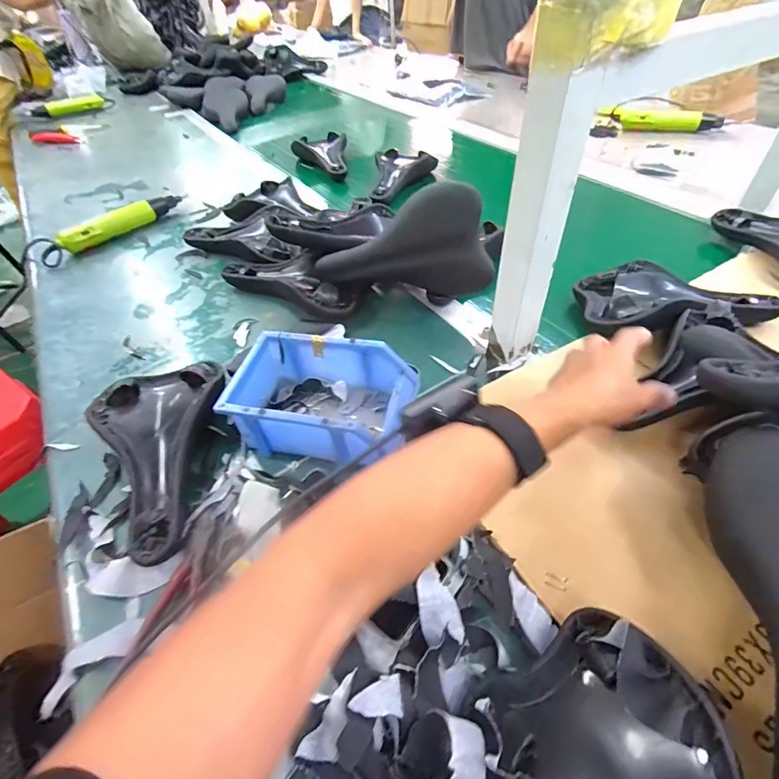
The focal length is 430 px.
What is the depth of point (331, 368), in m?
0.420
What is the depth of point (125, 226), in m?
0.819
